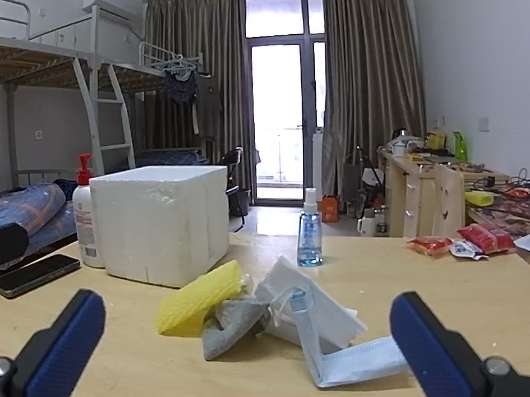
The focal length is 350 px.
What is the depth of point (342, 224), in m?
3.25
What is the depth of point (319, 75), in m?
3.74
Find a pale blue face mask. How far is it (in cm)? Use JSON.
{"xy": [350, 364], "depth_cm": 28.8}
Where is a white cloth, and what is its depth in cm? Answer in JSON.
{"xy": [321, 308], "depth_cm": 29.6}
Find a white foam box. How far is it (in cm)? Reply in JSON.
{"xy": [162, 224], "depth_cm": 48.0}
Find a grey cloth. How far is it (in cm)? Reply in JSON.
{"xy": [232, 326], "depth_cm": 30.4}
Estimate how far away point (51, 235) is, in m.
1.55
